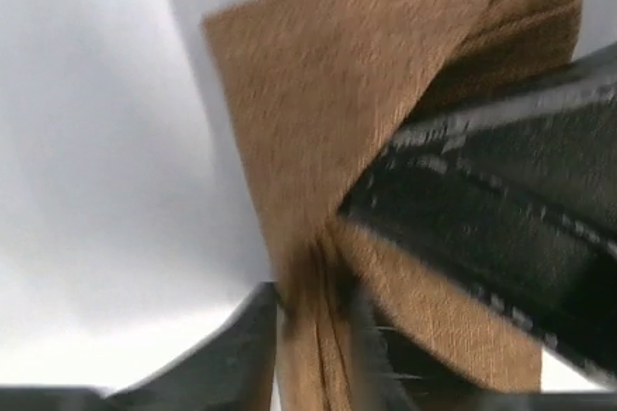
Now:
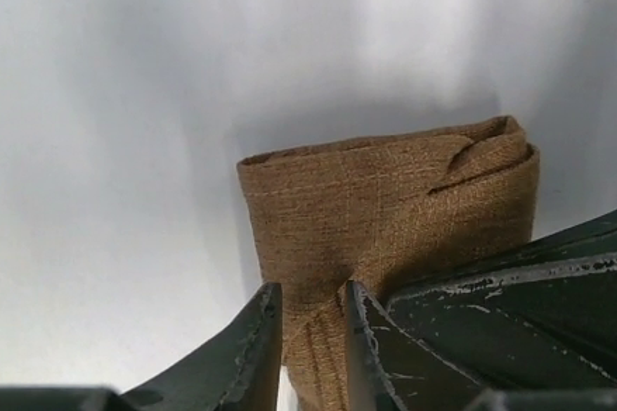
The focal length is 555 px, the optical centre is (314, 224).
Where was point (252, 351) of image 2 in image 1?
on the gripper
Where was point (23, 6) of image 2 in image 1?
out of view
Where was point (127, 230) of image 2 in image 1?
out of view
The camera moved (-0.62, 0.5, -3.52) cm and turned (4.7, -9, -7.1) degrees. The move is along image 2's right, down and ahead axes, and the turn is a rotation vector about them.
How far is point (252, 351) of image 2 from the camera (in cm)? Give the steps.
Same point in image 1: it moves with the camera, so can't triangulate
Estimated depth ≈ 9.7 cm
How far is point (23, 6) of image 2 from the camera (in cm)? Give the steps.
Same point in image 1: out of view, so can't triangulate
Estimated depth ≈ 14.5 cm
